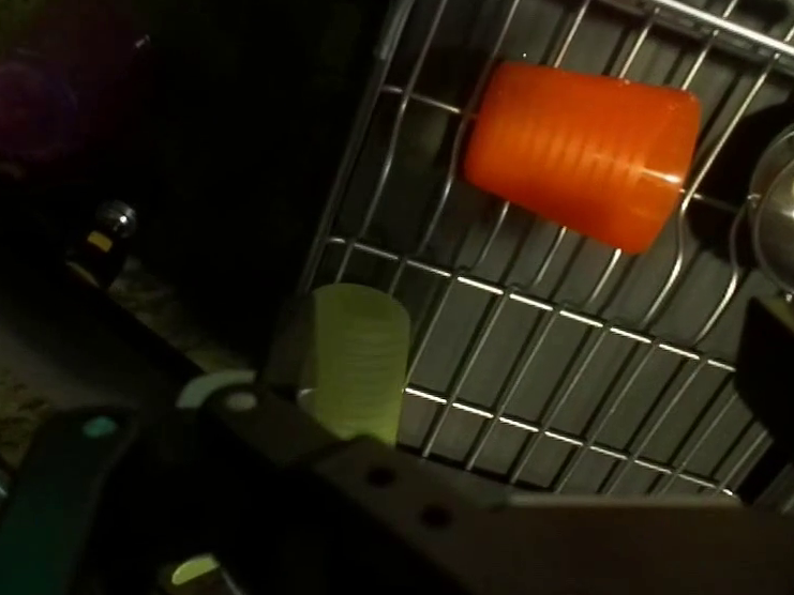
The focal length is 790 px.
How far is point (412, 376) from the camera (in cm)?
48.2
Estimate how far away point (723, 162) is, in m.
0.41
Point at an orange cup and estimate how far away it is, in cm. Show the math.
Location: (583, 138)
Opposite edges: (478, 112), (683, 181)
Size in the image = sqrt((683 - 478)^2 + (181 - 112)^2) = 216 px
Physical size ≈ 8.9 cm
Depth = focal length * physical size / size in the image = 790 * 8.9 / 216 = 32.6 cm
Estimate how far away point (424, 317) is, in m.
0.46
